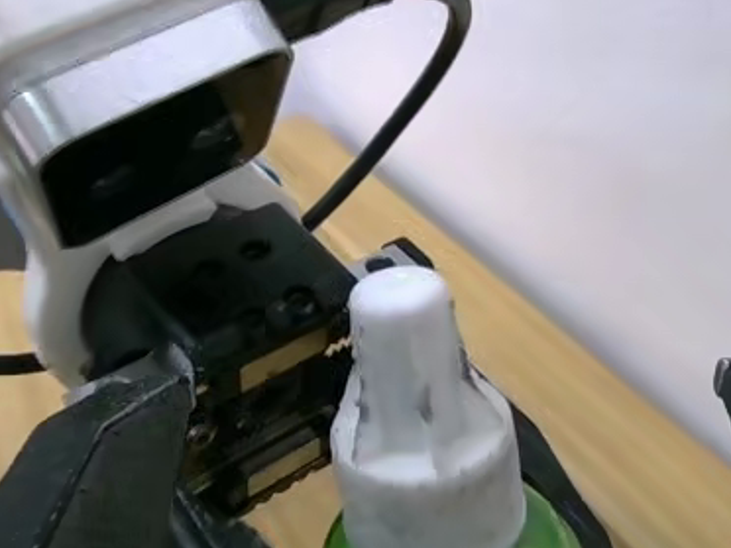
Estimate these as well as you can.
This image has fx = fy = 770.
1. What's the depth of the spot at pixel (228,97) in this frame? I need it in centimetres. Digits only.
10.8
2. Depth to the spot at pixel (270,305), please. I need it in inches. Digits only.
5.4
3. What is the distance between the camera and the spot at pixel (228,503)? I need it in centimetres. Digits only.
15.0
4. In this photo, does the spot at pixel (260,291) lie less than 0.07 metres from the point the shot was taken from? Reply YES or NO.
NO
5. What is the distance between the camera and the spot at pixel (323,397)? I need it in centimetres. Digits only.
15.5
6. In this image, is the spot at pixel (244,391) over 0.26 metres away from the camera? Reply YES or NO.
NO
